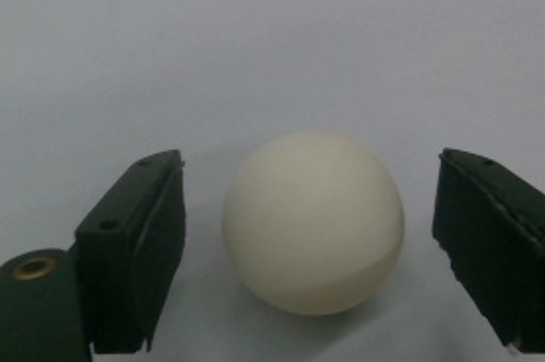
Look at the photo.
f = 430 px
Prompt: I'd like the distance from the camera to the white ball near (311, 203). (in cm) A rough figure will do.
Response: about 8 cm

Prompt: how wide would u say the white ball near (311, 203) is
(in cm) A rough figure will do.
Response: about 4 cm

